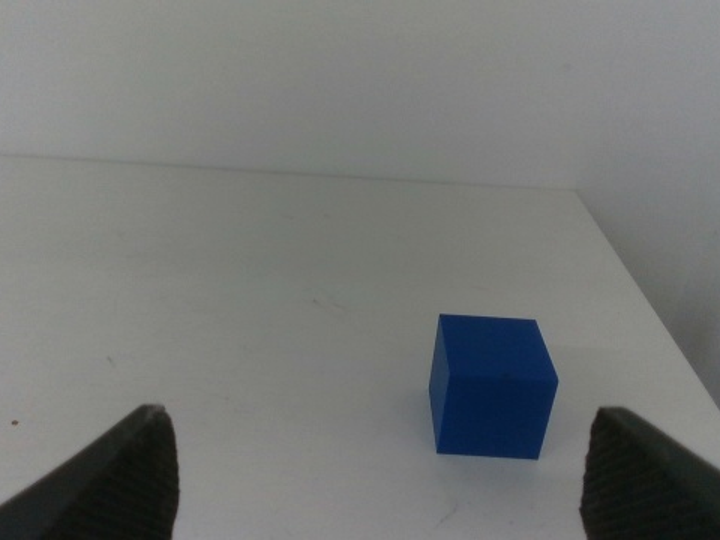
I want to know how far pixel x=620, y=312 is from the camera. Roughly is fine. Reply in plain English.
Pixel x=620, y=312 has a depth from the camera of 48 cm.

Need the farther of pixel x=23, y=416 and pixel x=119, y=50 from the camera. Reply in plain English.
Comparing how far pixel x=23, y=416 and pixel x=119, y=50 are from the camera, the farther is pixel x=119, y=50.

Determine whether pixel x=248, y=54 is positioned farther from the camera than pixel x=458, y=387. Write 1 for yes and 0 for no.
1

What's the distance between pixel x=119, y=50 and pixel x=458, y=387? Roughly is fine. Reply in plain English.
The vector from pixel x=119, y=50 to pixel x=458, y=387 has a length of 45 cm.

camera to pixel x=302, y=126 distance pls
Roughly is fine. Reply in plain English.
Pixel x=302, y=126 sits 63 cm from the camera.

